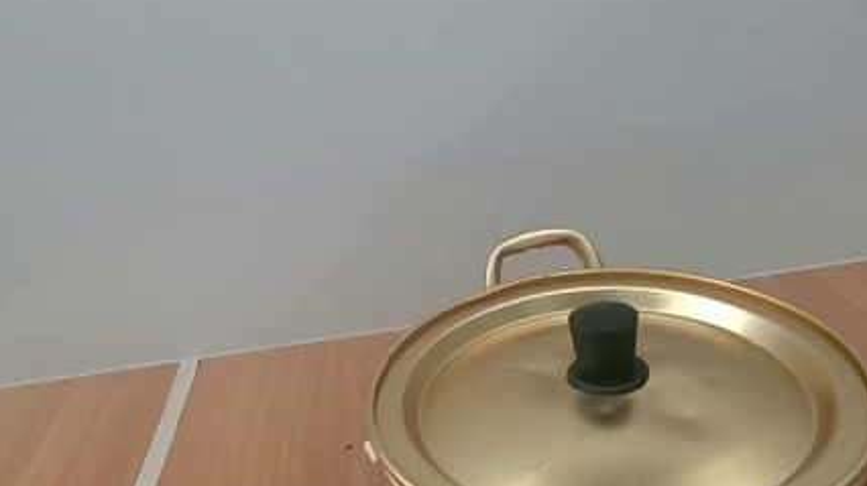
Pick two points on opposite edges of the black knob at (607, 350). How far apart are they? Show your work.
Physical size ≈ 3.1 cm
Opposite edges: (607, 301), (607, 393)
Size in pixels = 393 - 301 = 92 px
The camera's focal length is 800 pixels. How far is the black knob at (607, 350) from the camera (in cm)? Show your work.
Distance from the camera = focal length · physical size / size in pixels = 800 · 3.1 / 92 = 27.0 cm
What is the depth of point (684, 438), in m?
0.247
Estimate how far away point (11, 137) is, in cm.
43.8
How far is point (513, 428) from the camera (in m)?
0.268
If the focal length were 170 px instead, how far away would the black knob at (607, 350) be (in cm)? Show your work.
Distance from the camera = focal length · physical size / size in pixels = 170 · 3.1 / 92 = 5.7 cm
